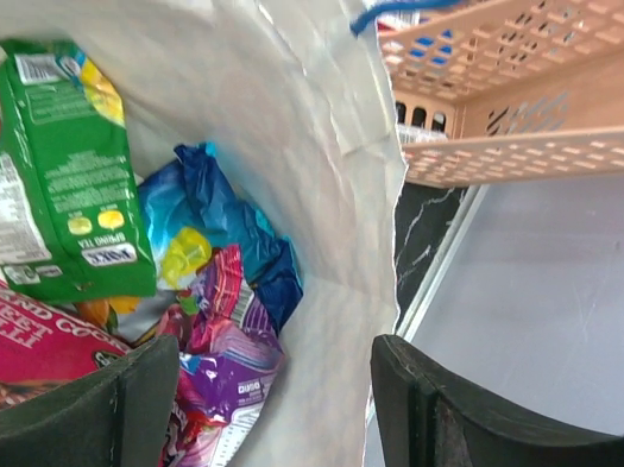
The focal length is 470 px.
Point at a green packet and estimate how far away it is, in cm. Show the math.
Pixel: (35, 118)
Edges: (7, 41), (98, 297)
Size in pixels = √((98 - 7)² + (297 - 41)²) = 272 px
Actual size ≈ 16.9 cm
Distance = focal length × actual size / size in pixels = 470 × 16.9 / 272 = 29.2 cm
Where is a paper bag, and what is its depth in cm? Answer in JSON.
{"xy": [268, 80], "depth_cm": 22.5}
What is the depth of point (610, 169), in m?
0.30
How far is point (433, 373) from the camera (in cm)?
10.5
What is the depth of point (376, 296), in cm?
22.3
